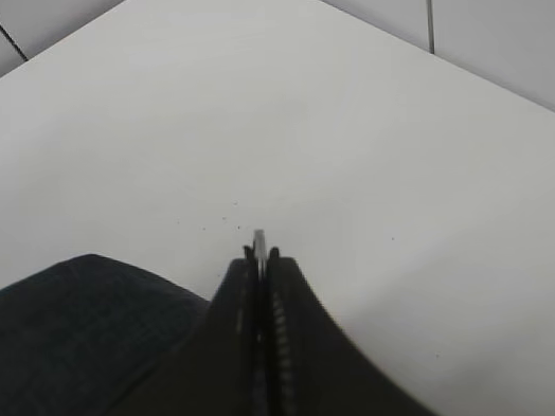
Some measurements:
Q1. Estimate depth: the point at (302, 326).
A1. 8.8 cm

Q2. What distance separates the point at (416, 211) from the point at (37, 102)?
A2. 45.5 cm

Q3. Need to know the nearer one: the point at (73, 159) or the point at (416, 211).
A3. the point at (416, 211)

Q4. Check whether the distance from the camera to the point at (198, 178) exceeds 20 cm. (yes/no)
A4. yes

